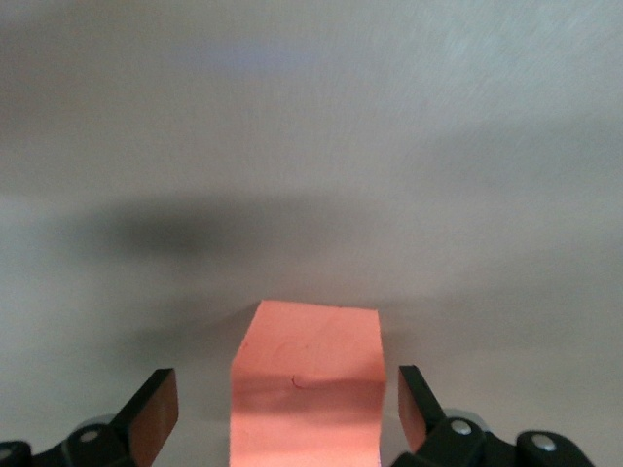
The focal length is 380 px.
- the orange block left/right from fingers (inches; count left as positive): -0.3
- in-hand camera vertical offset from the gripper's centerline to the orange block (inches; count down as positive): -0.4
- sensor-to-orange block distance (inches): 5.7
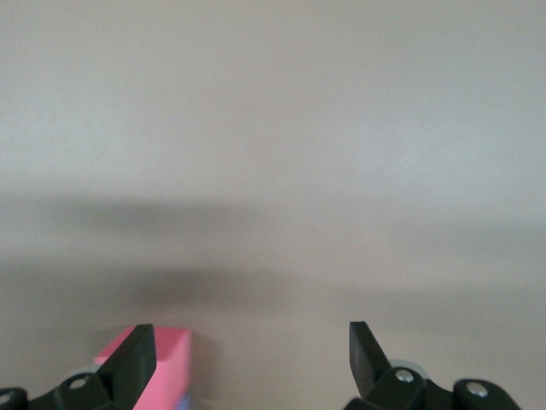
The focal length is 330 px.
- the pink cube left/right from fingers (inches; count left as positive): +3.1
- in-hand camera vertical offset from the gripper's centerline to the pink cube (inches; use signs: + is down): +4.0
- sensor-to-pink cube distance (inches): 10.5
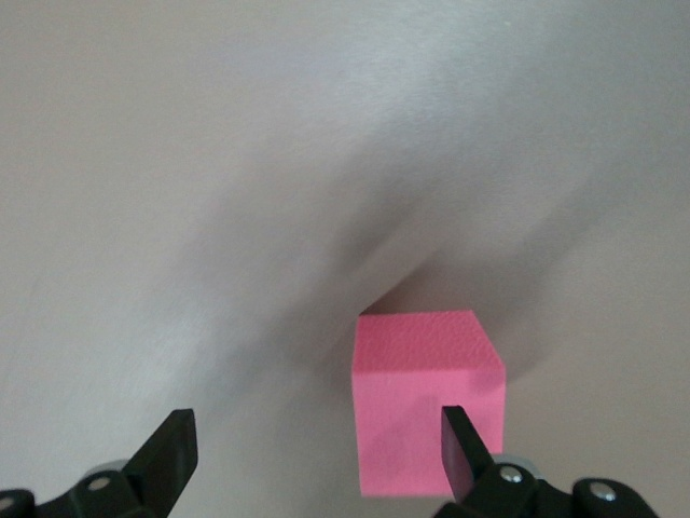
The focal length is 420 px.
- the pink cube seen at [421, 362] left/right from fingers (inches; positive means left): -1.6
- in-hand camera vertical offset from the gripper's centerline to the pink cube (inches; use signs: + is down): -0.7
- sensor-to-pink cube distance (inches): 6.7
